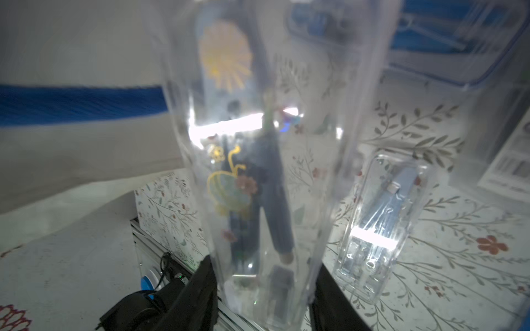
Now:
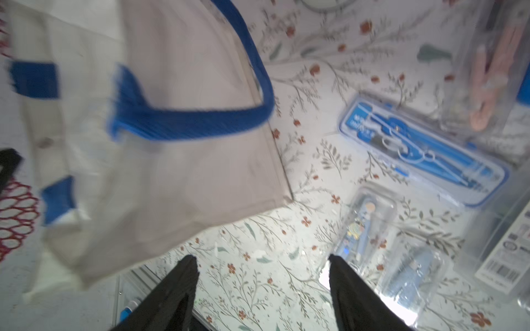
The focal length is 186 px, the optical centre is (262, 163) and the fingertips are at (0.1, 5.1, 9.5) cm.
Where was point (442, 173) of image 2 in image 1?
[425, 44]
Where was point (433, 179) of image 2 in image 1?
[414, 58]
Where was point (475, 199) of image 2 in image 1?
[476, 69]
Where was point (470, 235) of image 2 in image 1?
[474, 131]
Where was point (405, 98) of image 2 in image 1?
out of view
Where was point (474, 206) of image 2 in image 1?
[477, 83]
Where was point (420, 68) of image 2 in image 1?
out of view
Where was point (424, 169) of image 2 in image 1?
[401, 47]
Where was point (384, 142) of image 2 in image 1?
[340, 27]
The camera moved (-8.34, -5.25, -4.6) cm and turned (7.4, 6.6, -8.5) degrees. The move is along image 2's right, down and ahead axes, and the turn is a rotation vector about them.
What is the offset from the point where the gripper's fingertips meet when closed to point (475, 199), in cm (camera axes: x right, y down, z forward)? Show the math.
In image 1: (476, 69)
Lens distortion: small, but non-square pixels can throw off triangulation
Depth ≈ 18.2 cm
Right of the camera ≈ 20.9 cm
Down from the camera ≈ 3.3 cm
From the fingertips = (right, down, depth) − fingertips = (20.9, 3.3, 18.2) − (0.1, 5.1, 9.5) = (20.8, -1.8, 8.7) cm
Between the fingers? no
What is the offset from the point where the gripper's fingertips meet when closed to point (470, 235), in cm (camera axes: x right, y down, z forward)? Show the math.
In image 1: (474, 131)
Lens distortion: small, but non-square pixels can throw off triangulation
Depth ≈ 18.9 cm
Right of the camera ≈ 21.3 cm
Down from the camera ≈ 6.9 cm
From the fingertips = (right, down, depth) − fingertips = (21.3, 6.9, 18.9) − (0.1, 5.1, 9.5) = (21.2, 1.8, 9.4) cm
Between the fingers? no
